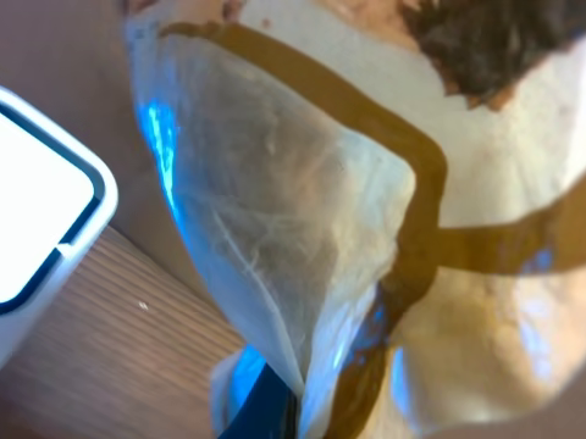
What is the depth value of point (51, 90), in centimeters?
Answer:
27.7 centimeters
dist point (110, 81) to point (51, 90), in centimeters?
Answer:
4.5 centimeters
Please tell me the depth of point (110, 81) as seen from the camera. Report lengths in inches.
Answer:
10.5 inches
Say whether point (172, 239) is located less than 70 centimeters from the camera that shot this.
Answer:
yes
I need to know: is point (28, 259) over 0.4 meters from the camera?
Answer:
no
